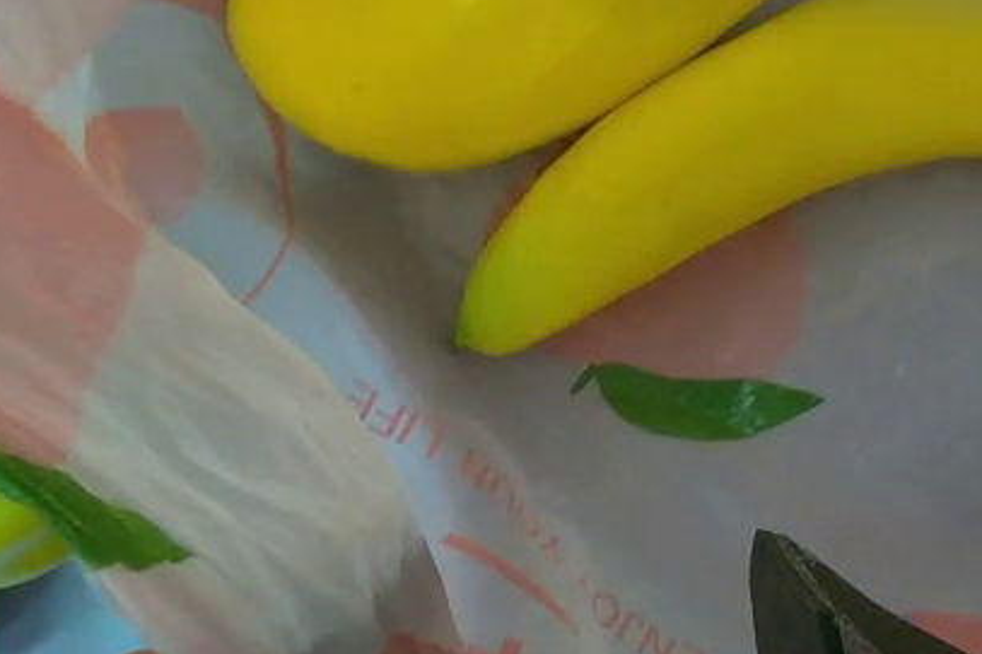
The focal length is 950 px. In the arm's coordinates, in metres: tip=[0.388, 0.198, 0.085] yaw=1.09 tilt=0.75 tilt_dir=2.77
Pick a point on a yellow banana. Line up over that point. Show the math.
Yellow banana: at (893, 112)
Spot straight below the gripper: (620, 480)
Gap right in the image ≈ 0.052 m
Gap up in the image ≈ 0.074 m
Image right, in the arm's axes = (cos(yaw), sin(yaw)) = (cos(1.09), sin(1.09)) = (0.462, 0.887)
Image up, in the arm's axes = (-sin(yaw), cos(yaw)) = (-0.887, 0.462)
Move = gap right × image right + gap up × image up = 0.052 × (0.462, 0.887) + 0.074 × (-0.887, 0.462) = (-0.042, 0.080) m
Target = tip + move = (0.388, 0.198) + (-0.042, 0.080) = (0.346, 0.278) m
Length of the move = √((-0.042)² + 0.080²) = 0.090 m
Lined up before the move (within 0.02 m)? 0.090 ≥ 0.02, so no
